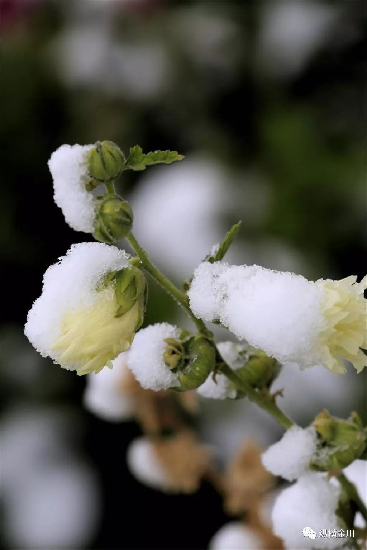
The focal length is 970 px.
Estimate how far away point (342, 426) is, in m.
0.41
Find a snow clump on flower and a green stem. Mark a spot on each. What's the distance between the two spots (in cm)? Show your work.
Snow clump on flower: at (82, 311), depth ≈ 35.6 cm
Green stem: at (223, 367), depth ≈ 39.9 cm
Offset across the image ≈ 5.9 cm
Depth offset = 39.9 - 35.6 = 4.3 cm
Straight-line distance = √(offset across the image² + depth offset²) = √(5.9² + 4.3²) = 7.3 cm
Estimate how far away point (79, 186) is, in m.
0.39
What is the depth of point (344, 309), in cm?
34.2
